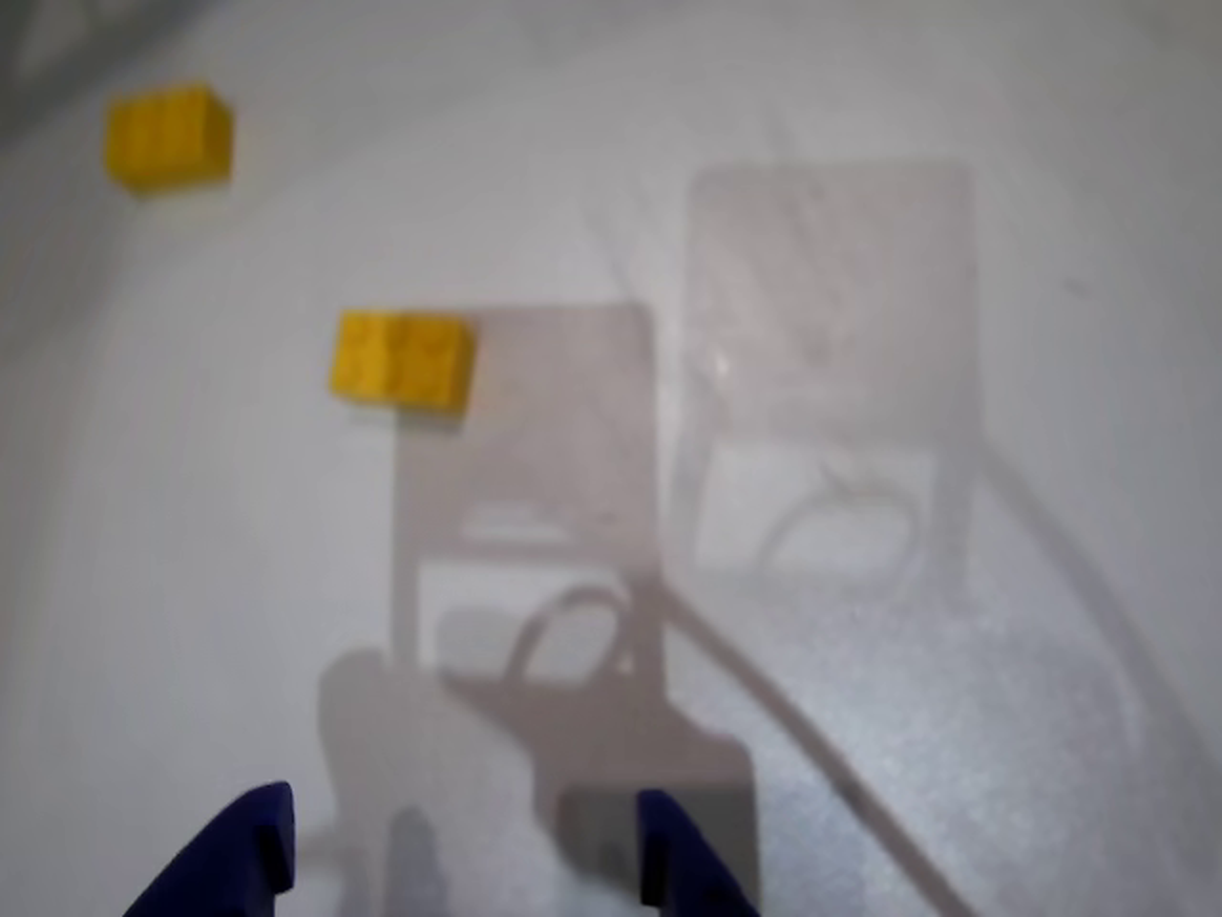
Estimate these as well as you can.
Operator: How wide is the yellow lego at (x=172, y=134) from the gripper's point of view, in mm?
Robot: 21 millimeters
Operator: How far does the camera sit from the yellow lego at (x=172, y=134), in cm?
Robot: 14.7 centimeters
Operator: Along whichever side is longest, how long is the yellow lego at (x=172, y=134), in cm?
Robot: 3.0 centimeters
